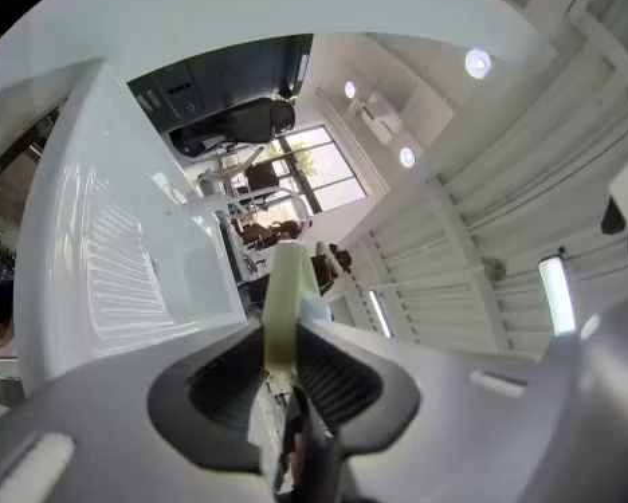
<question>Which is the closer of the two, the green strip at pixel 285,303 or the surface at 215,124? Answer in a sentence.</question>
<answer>Of the green strip at pixel 285,303 and the surface at 215,124, nearest the camera position is the green strip at pixel 285,303.</answer>
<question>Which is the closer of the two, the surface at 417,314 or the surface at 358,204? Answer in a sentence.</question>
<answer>Of the surface at 417,314 and the surface at 358,204, nearest the camera position is the surface at 417,314.</answer>
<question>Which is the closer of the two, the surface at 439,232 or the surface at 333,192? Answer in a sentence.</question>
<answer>Of the surface at 439,232 and the surface at 333,192, nearest the camera position is the surface at 439,232.</answer>
